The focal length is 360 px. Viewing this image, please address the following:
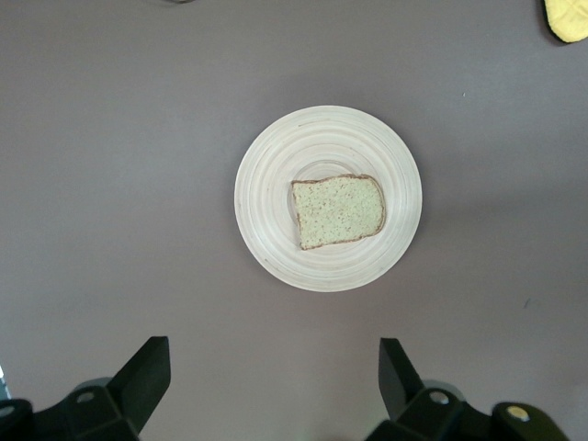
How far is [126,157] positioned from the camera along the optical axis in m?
0.625

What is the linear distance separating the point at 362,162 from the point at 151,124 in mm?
367

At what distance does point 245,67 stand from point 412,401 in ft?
1.907

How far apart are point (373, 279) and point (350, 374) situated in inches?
8.23

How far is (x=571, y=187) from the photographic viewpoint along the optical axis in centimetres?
58.3

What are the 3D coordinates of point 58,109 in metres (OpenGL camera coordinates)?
(-0.417, 0.201, -0.617)

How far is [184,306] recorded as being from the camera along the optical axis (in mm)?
674

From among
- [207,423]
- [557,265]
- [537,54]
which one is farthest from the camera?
[207,423]

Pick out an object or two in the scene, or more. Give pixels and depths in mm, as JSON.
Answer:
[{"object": "plate", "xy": [271, 231], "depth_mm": 613}, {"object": "toast", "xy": [337, 211], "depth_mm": 587}]

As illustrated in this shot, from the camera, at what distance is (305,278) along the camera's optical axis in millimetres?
618

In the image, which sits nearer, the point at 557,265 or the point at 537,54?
the point at 537,54

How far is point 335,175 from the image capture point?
59.9cm

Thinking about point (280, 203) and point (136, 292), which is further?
point (136, 292)

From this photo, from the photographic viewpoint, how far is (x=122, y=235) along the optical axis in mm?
654

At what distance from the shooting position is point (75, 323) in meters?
0.697

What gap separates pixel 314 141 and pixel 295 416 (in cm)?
53.3

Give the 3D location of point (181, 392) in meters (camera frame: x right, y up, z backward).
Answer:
(-0.232, -0.338, -0.711)

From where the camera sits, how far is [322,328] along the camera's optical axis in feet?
2.180
